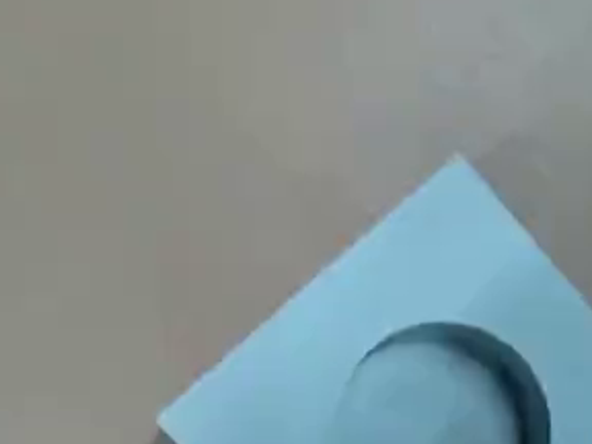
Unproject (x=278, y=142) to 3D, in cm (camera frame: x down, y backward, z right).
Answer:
(-2.5, -26.6, -0.6)

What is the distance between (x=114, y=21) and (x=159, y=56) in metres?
0.018

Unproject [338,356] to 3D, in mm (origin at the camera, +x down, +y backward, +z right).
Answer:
(30, -173, 9)

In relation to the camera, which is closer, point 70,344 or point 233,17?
point 70,344

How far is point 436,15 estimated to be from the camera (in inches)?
10.95

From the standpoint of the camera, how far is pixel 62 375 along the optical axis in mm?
247

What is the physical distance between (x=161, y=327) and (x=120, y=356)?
16 millimetres

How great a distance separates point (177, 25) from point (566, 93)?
132mm

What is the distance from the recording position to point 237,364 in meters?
0.170

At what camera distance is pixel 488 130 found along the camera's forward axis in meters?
0.273

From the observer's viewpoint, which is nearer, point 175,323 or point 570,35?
point 175,323

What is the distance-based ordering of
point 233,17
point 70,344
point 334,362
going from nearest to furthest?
point 334,362, point 70,344, point 233,17

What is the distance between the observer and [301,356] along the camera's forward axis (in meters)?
0.172

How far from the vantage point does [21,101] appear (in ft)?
0.857

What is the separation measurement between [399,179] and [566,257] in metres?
0.062

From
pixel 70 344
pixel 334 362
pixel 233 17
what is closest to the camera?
pixel 334 362

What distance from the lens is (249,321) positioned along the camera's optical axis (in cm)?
25.5

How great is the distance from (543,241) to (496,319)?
99mm

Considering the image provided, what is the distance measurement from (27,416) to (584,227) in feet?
0.630

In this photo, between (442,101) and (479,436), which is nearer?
(479,436)

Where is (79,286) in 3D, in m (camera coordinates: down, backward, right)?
(0.021, -0.252, -0.068)

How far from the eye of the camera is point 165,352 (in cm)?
25.1

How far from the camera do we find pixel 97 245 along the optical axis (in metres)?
0.255
